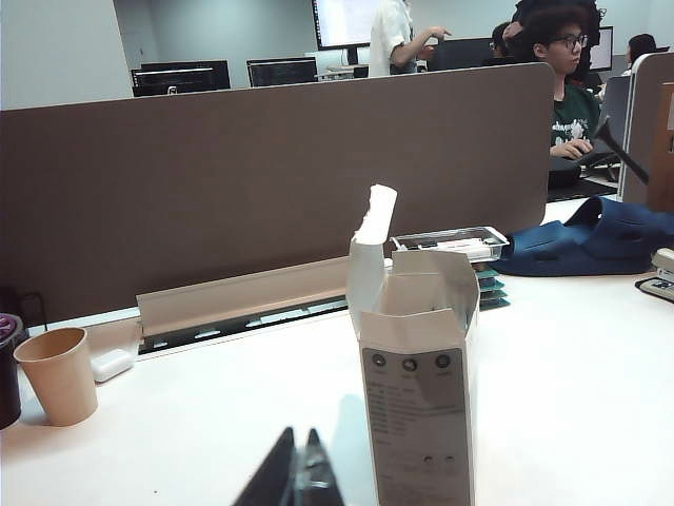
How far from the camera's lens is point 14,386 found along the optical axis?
55.4 centimetres

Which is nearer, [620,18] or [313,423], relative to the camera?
[313,423]

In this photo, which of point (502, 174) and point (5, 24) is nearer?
point (502, 174)

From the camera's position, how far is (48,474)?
1.559ft

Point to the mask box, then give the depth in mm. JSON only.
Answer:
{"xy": [418, 395], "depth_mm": 345}

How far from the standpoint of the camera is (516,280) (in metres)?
0.824

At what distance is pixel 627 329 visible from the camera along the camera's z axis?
64.8 cm

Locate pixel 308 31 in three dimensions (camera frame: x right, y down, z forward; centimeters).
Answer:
(-37.2, -218.3, 469.9)

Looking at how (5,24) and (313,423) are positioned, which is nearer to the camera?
(313,423)

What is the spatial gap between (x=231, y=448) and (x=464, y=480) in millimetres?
242

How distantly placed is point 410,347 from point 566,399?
291mm

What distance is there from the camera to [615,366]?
1.877 feet

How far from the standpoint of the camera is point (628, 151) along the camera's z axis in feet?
3.310

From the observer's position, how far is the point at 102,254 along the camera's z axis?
2.465 feet

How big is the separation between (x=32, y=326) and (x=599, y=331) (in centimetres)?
83.2

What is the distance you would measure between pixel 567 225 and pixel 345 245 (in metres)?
0.399

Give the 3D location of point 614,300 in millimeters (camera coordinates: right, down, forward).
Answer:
(406, 71, 728)

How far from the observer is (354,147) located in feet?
2.689
